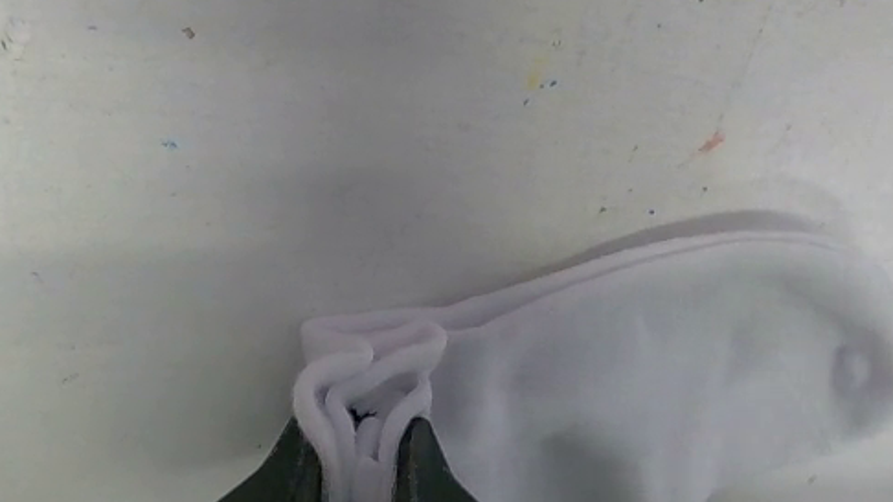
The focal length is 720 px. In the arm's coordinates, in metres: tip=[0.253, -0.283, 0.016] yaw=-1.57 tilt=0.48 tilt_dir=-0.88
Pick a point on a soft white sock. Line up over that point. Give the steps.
Soft white sock: pixel (633, 381)
Going straight down, the gripper lands at: (365, 419)
Error right in the image ≈ 0.072 m
Error up in the image ≈ -0.010 m, ignoring height (the point only appears above the landing spot because of the viewpoint)
Image right, in the arm's axes = (cos(yaw), sin(yaw)) = (cos(-1.57), sin(-1.57)) = (0.001, -1.000)
Image up, in the arm's axes = (-sin(yaw), cos(yaw)) = (1.000, 0.001)
Move = error right * image right + error up * image up = 0.072 * (0.001, -1.000) + (-0.010) * (1.000, 0.001) = (-0.010, -0.072) m
Goal = tip + move = (0.253, -0.283) + (-0.010, -0.072) = (0.243, -0.355) m
Length of the move = sqrt((-0.010)^2 + (-0.072)^2) = 0.073 m
Lined up before moving (within 0.02 m)? 0.073 >= 0.02, so no
